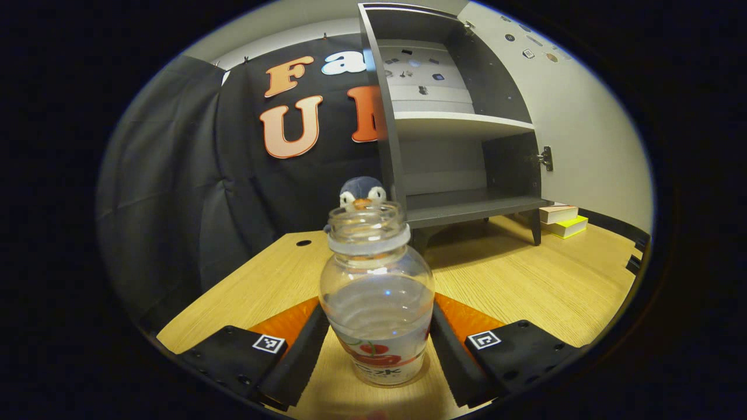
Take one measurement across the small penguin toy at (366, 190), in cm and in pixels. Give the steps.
Actual size ≈ 9.6 cm
Edges: (339, 199), (382, 185)
Size in the image = √((382 − 339)² + (199 − 185)²) = 45 px
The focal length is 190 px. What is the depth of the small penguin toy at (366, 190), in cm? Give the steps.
Distance from the camera = focal length × actual size / size in the image = 190 × 9.6 / 45 = 40.5 cm
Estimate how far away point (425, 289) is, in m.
0.094
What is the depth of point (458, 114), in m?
0.271
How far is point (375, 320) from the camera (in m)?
0.083
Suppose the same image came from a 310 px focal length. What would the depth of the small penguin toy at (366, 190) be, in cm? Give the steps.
Distance from the camera = focal length × actual size / size in the image = 310 × 9.6 / 45 = 66.1 cm
